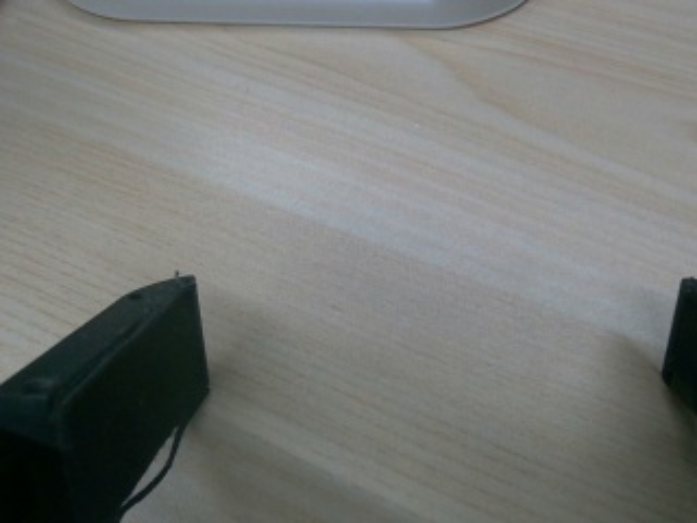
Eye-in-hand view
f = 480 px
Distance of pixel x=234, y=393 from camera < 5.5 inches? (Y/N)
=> Y
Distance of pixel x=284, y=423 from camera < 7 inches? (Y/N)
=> Y
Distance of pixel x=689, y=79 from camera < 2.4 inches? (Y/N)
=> N
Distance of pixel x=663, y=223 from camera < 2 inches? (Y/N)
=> N
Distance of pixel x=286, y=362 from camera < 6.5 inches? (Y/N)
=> Y
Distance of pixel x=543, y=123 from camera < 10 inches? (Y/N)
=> Y
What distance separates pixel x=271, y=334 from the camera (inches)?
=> 4.1 inches
